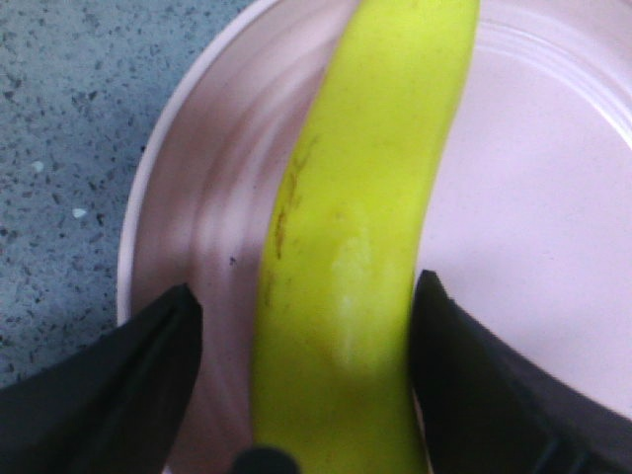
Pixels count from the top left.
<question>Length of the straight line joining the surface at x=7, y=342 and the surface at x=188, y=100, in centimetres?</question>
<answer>8.1</answer>
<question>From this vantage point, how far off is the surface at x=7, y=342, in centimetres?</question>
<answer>13.2</answer>
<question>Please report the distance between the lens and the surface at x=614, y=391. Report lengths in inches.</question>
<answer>6.1</answer>
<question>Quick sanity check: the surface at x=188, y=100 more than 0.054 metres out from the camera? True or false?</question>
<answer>true</answer>
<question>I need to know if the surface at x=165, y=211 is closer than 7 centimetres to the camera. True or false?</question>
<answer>false</answer>
